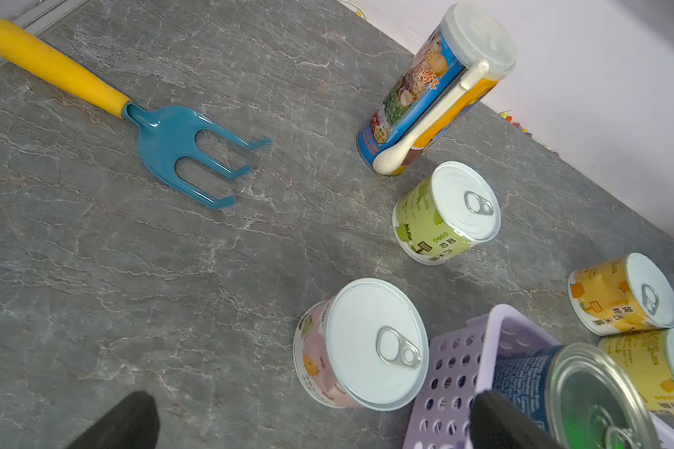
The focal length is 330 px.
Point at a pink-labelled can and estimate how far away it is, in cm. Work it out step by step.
Location: (361, 340)
Endpoints: (292, 344), (428, 344)
Apparent span = 428 - 292 = 136 px
Actual span: about 9.4 cm
Distance = focal length * actual span / apparent span = 330 * 9.4 / 136 = 22.8 cm
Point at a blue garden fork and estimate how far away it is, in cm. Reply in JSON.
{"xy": [171, 125], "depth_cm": 27.8}
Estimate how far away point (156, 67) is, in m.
0.306
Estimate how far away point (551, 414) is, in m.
0.178
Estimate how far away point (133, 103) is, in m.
0.267
